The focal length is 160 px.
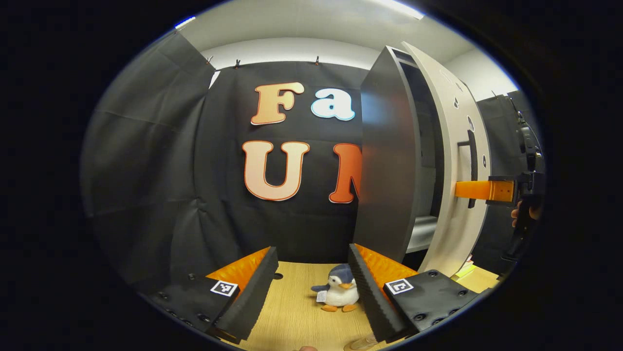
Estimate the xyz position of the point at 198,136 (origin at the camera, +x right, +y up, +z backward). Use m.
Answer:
(-0.582, 0.245, -0.635)

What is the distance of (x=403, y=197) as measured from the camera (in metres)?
0.281

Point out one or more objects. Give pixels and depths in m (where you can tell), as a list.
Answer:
- grey cabinet [384, 161]: 0.383 m
- wooden table [292, 312]
- bottle [361, 343]
- black handle [473, 161]
- small plush penguin [339, 292]: 0.337 m

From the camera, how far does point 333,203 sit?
2.195 ft

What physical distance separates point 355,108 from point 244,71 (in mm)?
765

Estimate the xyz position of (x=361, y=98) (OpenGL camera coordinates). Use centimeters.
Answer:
(21.9, 38.3, -55.8)

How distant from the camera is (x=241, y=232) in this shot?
69.7 centimetres

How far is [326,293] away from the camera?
0.348 metres

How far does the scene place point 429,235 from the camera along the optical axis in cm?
30.6

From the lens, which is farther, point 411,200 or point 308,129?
point 308,129

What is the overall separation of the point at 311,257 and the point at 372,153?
23.81 inches

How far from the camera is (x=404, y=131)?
28.2 cm

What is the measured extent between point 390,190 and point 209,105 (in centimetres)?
96.7

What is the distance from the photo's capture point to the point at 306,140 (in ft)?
2.262

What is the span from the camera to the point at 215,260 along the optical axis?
63.5cm

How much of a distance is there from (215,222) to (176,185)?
11.39 inches

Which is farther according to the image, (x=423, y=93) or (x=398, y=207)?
(x=423, y=93)
